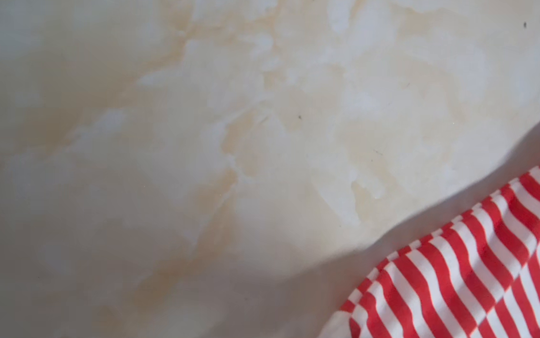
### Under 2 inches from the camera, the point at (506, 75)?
Nope

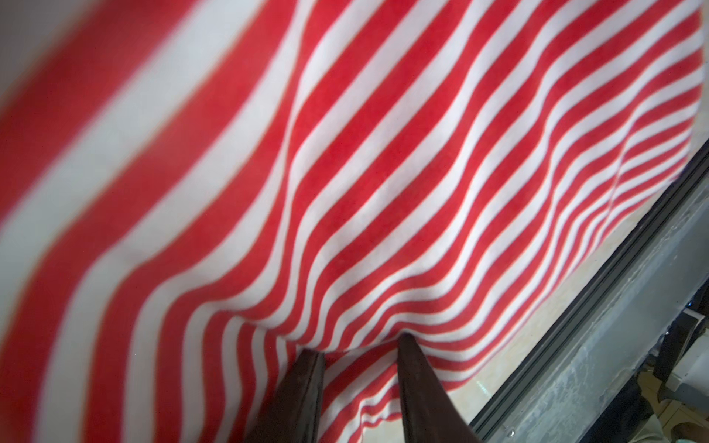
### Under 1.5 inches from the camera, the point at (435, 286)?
Nope

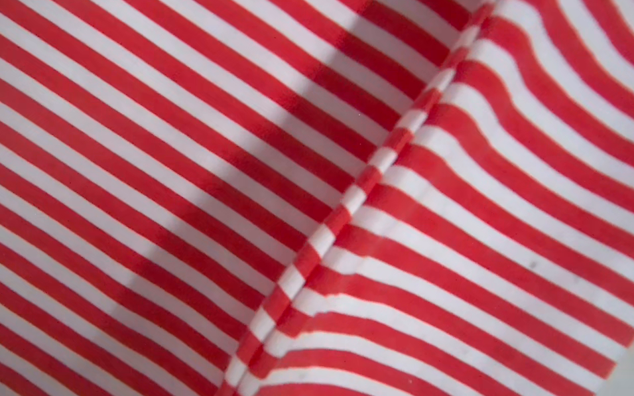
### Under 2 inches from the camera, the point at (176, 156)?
Nope

